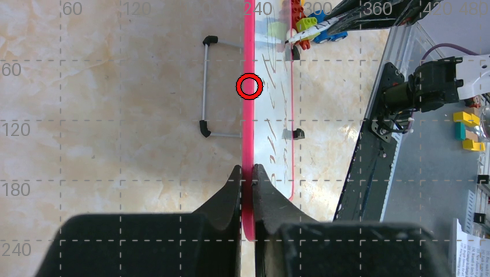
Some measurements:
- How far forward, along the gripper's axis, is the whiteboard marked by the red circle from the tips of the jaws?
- I'd say 3.5 cm.
